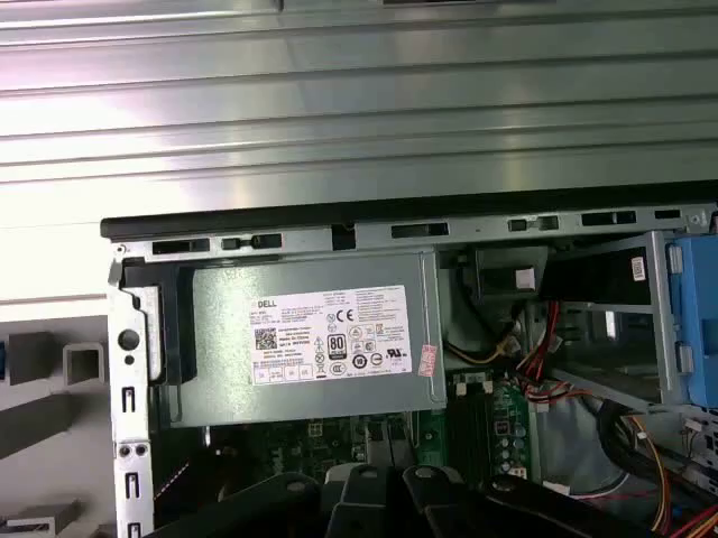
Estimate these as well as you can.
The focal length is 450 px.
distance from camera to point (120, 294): 20.1 cm
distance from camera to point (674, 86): 39.2 cm
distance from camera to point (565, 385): 34.0 cm
